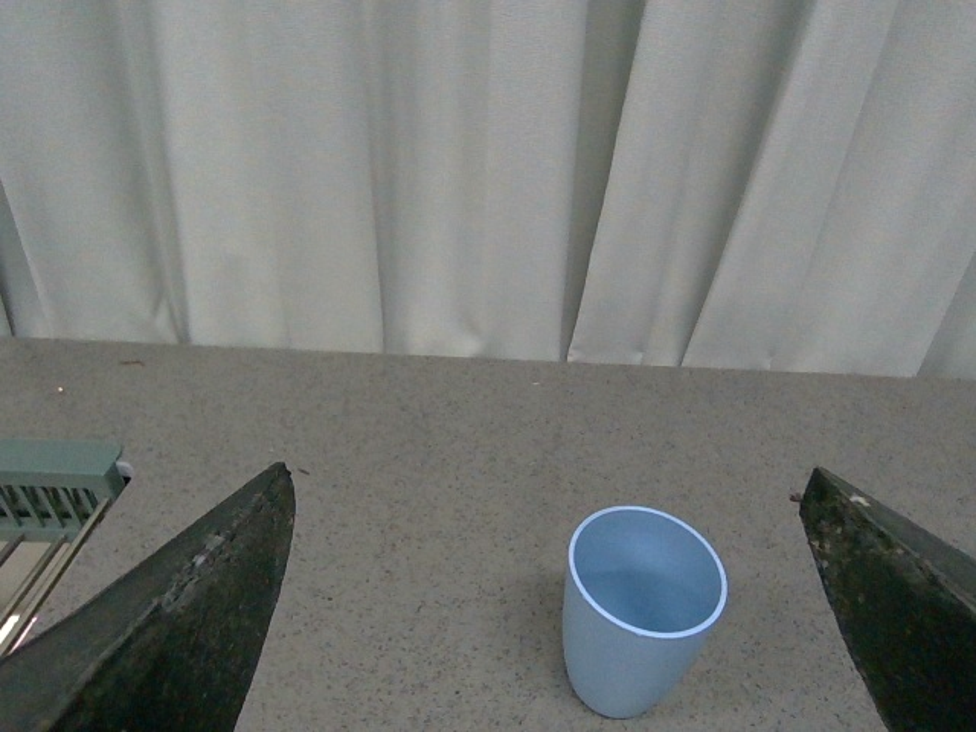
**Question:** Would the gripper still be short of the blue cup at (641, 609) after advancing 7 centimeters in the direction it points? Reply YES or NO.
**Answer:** YES

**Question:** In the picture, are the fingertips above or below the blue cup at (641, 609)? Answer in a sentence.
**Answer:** The fingertips appear above the blue cup at (641, 609) in the picture.

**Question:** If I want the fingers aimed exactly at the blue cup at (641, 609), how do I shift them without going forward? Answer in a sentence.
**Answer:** The sideways and vertical offset from the gripper's axis to the blue cup at (641, 609) is 8.2 centimeters to the right and 23.5 centimeters down.

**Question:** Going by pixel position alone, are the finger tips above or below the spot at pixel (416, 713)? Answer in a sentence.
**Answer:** The finger tips appear above the spot at pixel (416, 713) in the camera image.

